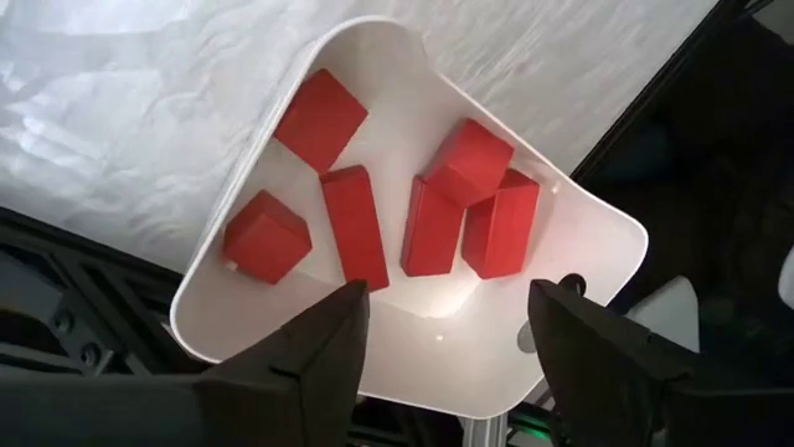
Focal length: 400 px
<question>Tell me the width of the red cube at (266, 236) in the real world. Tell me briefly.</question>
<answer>Looks like 3.6cm.</answer>
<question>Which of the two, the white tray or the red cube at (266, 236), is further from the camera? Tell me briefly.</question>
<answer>It's the white tray.</answer>
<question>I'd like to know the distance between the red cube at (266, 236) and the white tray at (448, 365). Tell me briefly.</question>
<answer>Roughly 13.4cm.</answer>
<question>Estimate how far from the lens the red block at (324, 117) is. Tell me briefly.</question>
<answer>About 17.2cm from the camera.</answer>
